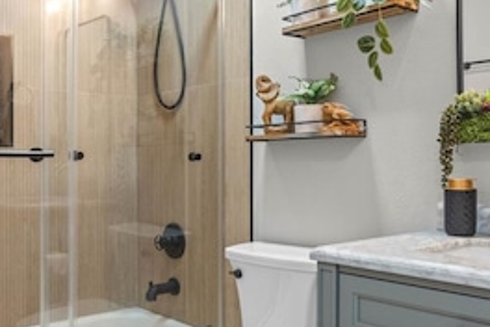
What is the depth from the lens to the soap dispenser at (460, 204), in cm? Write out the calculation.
Edges: (461, 177), (461, 237)
Real size across the view ≈ 16.1 cm
Size in the image = 237 - 177 = 60 px
Focal length ≈ 550 px
Distance from the camera = focal length × real size / size in the image = 550 × 16.1 / 60 = 147.6 cm
